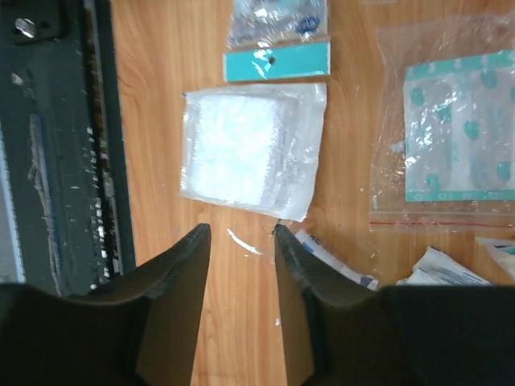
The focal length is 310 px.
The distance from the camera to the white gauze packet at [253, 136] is 22.7 centimetres.
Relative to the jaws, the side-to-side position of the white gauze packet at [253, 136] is 0.5 centimetres right.
